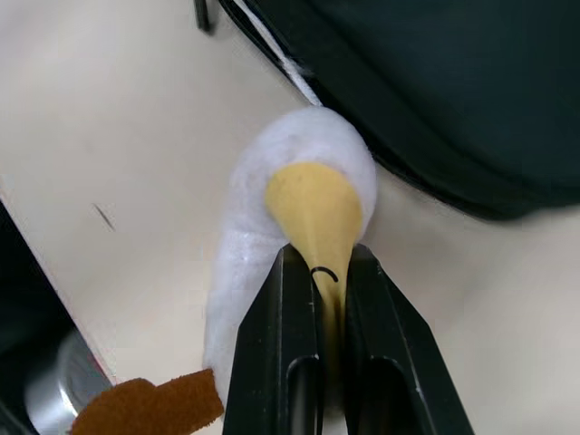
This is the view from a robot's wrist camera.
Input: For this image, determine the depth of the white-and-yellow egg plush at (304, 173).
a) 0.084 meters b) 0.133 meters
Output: a
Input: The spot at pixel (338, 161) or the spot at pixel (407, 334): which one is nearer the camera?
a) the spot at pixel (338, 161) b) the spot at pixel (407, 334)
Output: b
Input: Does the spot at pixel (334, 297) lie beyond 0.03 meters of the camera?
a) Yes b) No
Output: a
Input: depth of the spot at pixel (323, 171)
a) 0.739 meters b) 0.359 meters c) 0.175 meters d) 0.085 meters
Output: d
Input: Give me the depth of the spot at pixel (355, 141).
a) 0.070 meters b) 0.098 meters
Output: b
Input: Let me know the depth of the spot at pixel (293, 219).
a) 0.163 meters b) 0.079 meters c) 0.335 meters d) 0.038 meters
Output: b
